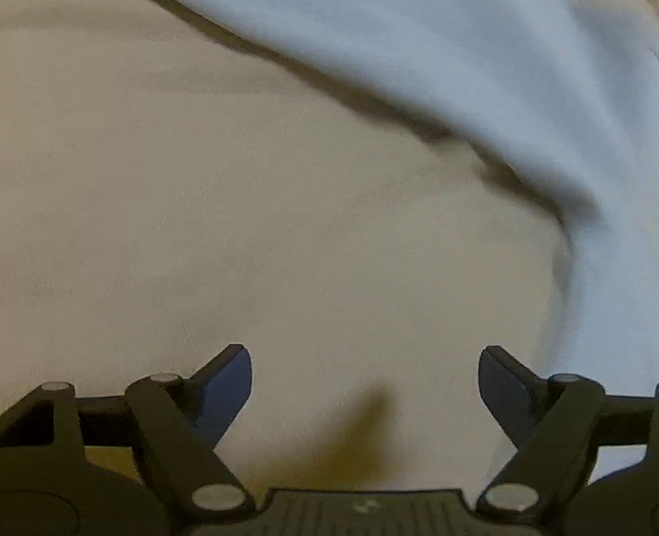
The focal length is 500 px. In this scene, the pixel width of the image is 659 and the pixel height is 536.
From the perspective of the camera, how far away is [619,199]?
0.279 m

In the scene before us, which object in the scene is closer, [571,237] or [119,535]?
[119,535]

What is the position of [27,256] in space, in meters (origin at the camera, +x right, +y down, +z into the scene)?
(-0.148, -0.004, 0.210)

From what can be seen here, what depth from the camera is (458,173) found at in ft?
0.837

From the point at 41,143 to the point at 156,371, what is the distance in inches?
5.13

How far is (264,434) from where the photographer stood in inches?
8.54

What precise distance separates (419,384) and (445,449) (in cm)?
3.6

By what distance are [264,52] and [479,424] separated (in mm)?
225

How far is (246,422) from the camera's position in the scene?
0.710 feet

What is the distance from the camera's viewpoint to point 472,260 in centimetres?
24.8

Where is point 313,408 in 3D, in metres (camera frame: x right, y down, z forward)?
(-0.008, 0.065, 0.222)

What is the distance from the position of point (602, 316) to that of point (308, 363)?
16.9cm

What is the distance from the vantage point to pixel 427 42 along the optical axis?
0.260 meters

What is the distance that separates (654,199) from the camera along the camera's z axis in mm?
287

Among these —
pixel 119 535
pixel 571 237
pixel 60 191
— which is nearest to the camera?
pixel 119 535

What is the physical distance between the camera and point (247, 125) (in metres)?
0.240

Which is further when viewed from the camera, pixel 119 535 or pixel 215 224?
pixel 215 224

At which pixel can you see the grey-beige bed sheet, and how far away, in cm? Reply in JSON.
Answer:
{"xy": [106, 242], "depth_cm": 21.9}
